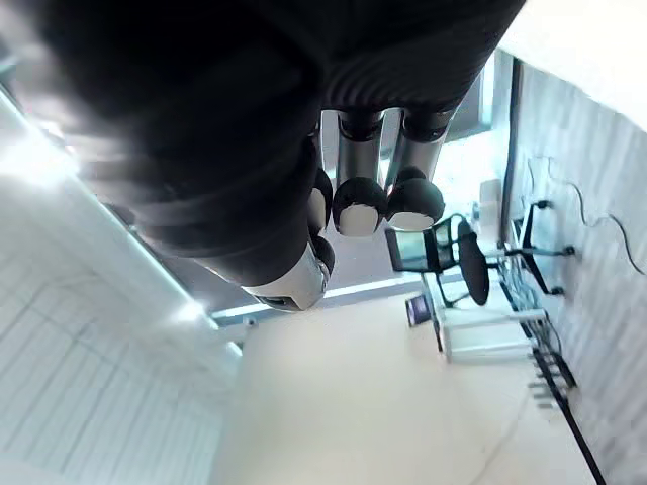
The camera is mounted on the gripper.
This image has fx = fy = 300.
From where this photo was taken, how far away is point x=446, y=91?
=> Maybe 8.1 centimeters.
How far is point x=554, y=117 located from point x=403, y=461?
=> Close to 233.8 centimeters.
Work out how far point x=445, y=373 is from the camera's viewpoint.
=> Maybe 250.8 centimeters.
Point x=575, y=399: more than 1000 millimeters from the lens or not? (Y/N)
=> Y
